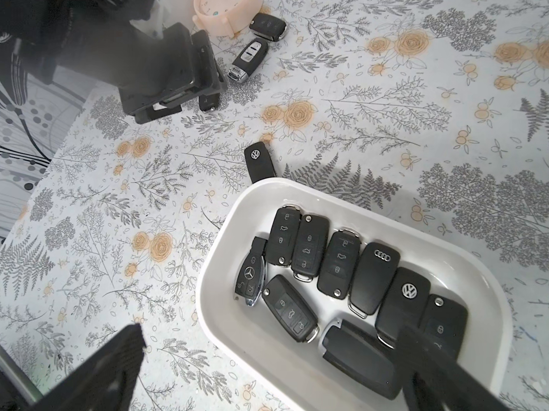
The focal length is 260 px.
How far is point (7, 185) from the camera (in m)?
0.539
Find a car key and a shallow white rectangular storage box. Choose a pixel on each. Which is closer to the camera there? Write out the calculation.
Car key: at (291, 311), depth ≈ 27.5 cm
Shallow white rectangular storage box: at (320, 392), depth ≈ 24.4 cm
Compare the depths: 24.4 < 27.5
Closer to the camera: shallow white rectangular storage box
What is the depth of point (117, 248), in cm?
40.6
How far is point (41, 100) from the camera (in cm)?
55.1
